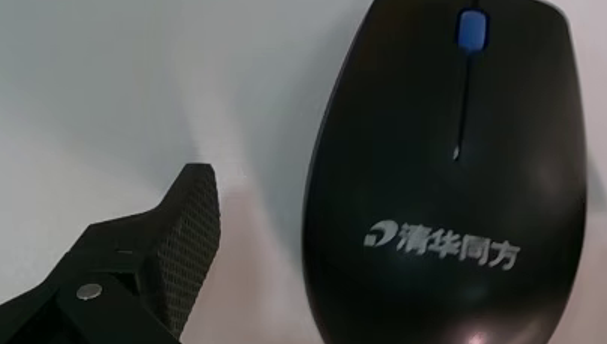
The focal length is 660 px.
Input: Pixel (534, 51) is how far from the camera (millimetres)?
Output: Around 151mm.
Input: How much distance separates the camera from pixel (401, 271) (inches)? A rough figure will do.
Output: Around 5in.
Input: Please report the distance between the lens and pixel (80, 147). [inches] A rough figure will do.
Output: Around 7in.
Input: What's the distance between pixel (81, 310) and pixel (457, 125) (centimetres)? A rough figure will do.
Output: Around 8cm.
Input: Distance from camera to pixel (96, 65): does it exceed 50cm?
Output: Nope.
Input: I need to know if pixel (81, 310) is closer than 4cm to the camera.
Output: Nope.
